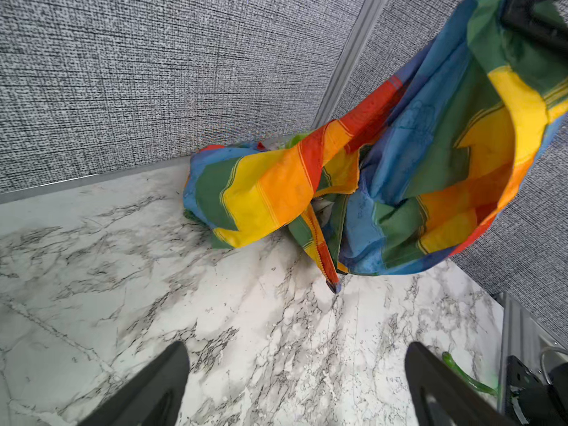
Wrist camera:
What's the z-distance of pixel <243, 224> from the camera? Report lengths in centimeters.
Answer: 30.9 centimeters
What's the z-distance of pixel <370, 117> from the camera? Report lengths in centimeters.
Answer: 24.3 centimeters
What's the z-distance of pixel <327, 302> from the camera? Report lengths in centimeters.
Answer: 40.9 centimeters
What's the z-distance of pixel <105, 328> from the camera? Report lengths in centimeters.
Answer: 28.7 centimeters
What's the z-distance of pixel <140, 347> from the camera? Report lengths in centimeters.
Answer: 28.6 centimeters
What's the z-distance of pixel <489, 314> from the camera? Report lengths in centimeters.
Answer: 54.6 centimeters
